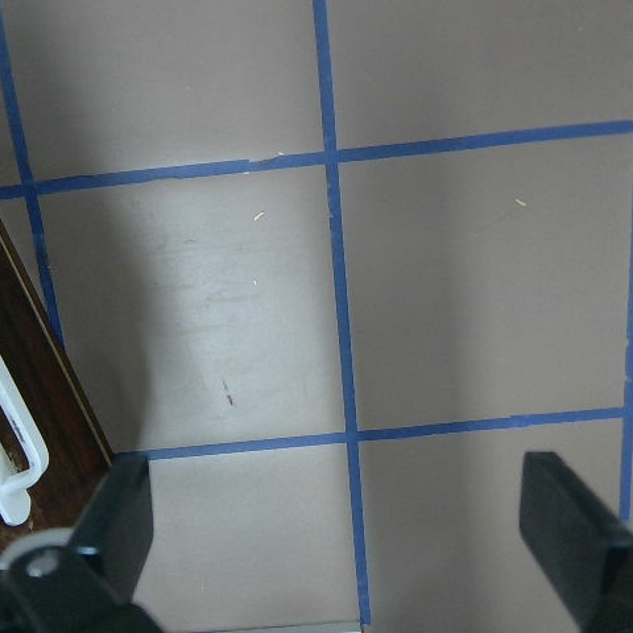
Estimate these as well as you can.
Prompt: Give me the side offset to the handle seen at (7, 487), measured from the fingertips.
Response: Left: 7.1 inches.

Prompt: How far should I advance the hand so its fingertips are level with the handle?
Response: About 7.0 inches.

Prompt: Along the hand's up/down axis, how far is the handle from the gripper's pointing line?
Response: Down: 4.0 inches.

